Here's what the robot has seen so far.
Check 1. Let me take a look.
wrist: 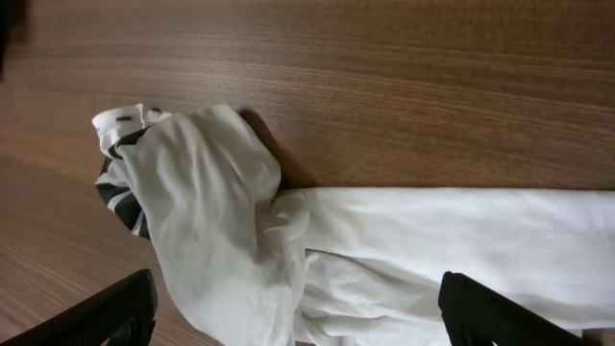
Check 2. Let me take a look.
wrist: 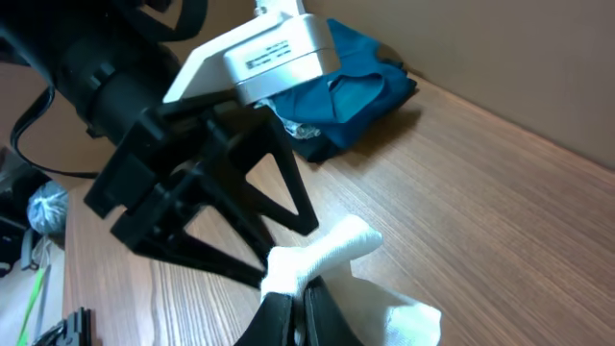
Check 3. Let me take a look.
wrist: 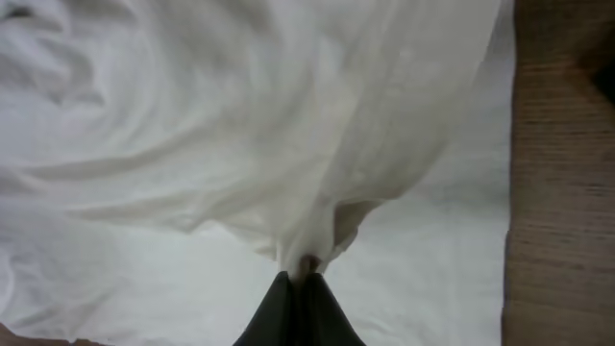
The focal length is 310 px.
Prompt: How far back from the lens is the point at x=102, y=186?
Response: about 0.217 m

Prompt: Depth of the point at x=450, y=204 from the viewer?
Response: about 0.148 m

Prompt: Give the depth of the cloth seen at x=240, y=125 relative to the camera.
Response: about 0.160 m

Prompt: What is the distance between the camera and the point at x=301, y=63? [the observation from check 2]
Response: about 0.121 m

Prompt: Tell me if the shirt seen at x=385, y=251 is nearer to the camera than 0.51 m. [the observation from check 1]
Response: yes

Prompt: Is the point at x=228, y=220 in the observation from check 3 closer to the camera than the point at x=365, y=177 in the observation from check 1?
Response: yes

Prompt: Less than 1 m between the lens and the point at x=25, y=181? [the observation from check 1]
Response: yes

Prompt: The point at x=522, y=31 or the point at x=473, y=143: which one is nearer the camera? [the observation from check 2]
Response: the point at x=522, y=31

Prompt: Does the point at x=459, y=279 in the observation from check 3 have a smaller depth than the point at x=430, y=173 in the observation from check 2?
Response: yes

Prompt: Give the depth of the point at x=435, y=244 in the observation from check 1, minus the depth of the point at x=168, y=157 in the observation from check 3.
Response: 0.045 m

